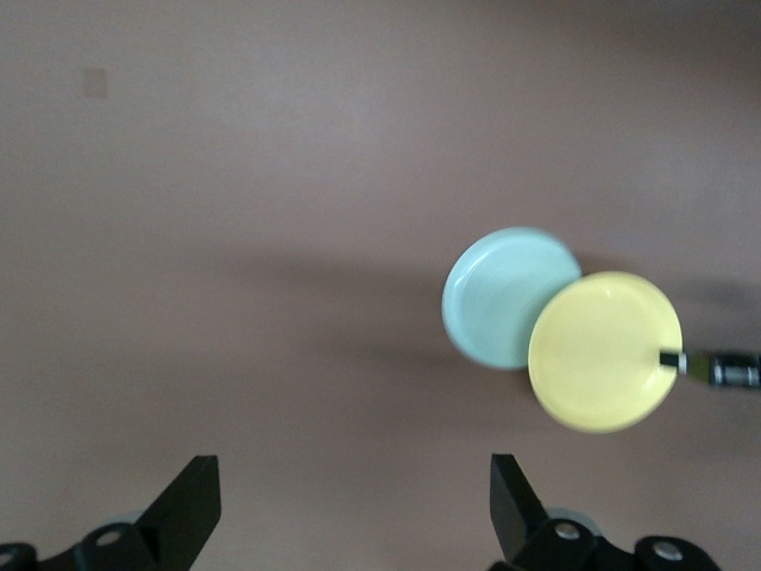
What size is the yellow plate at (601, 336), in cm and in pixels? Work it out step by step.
Physical size ≈ 20.1 cm
Edge pixels: (605, 273), (605, 431)
Size in pixels = 431 − 273 = 158 px
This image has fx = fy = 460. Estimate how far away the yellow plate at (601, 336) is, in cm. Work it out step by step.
Depth = focal length × physical size / size in pixels = 460 × 20.1 / 158 = 58.5 cm
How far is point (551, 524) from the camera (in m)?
0.11
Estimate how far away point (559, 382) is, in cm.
56.4
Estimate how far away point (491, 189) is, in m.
0.55
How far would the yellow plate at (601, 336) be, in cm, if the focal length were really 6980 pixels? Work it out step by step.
Depth = focal length × physical size / size in pixels = 6980 × 20.1 / 158 = 888.0 cm
